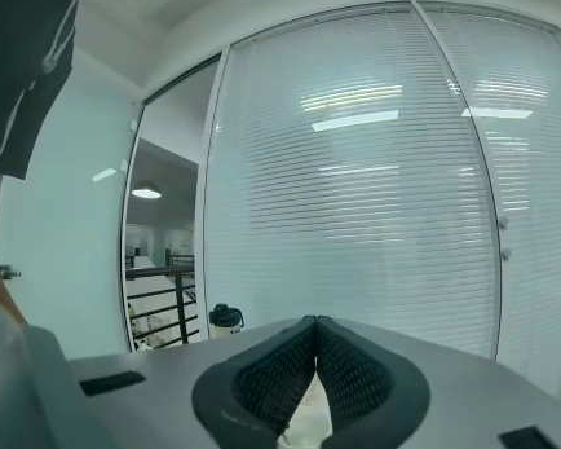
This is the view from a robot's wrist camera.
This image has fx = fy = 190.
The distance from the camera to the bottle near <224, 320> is 58.3cm.
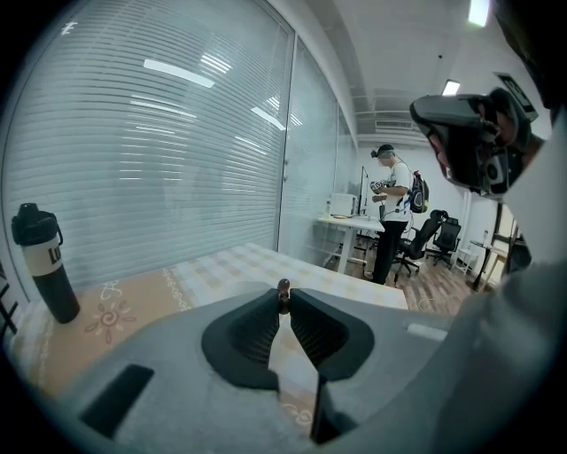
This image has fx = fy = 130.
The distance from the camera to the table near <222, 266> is 38.6cm.
